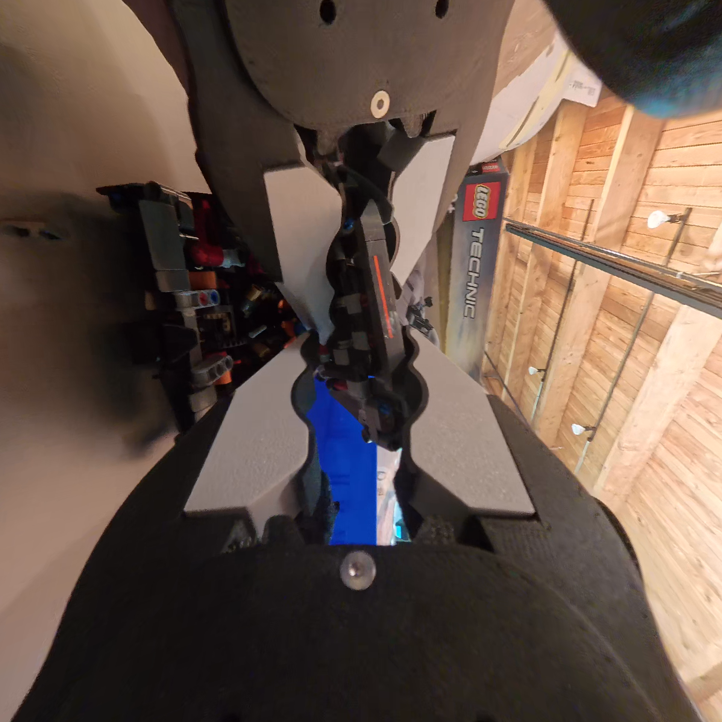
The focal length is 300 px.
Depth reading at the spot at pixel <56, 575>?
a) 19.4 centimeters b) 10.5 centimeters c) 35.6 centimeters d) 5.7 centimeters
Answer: b)
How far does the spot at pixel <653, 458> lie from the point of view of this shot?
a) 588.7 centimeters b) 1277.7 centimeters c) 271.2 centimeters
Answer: c)
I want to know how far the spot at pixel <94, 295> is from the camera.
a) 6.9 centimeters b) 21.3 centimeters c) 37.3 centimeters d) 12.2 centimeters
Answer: d)
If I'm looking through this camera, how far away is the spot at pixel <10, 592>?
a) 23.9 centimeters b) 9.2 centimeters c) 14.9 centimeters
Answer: b)
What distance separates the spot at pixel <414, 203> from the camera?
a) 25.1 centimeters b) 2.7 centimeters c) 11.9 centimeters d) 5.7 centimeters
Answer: c)
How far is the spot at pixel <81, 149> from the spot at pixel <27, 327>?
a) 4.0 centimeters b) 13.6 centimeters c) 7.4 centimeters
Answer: c)
